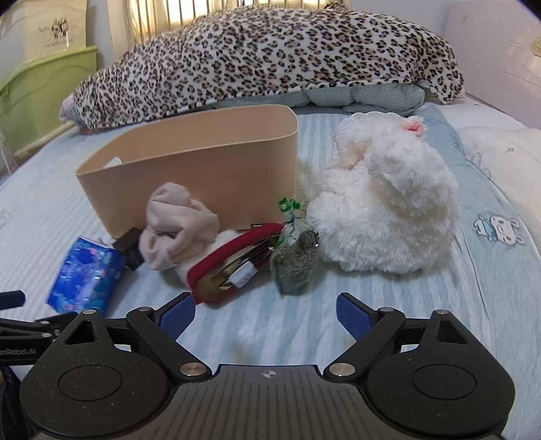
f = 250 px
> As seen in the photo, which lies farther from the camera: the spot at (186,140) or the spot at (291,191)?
the spot at (186,140)
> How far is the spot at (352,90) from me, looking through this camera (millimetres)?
633 mm
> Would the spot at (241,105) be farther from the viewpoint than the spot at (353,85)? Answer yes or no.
yes
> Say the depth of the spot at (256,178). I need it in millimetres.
252 mm
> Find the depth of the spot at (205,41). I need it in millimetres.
573 mm
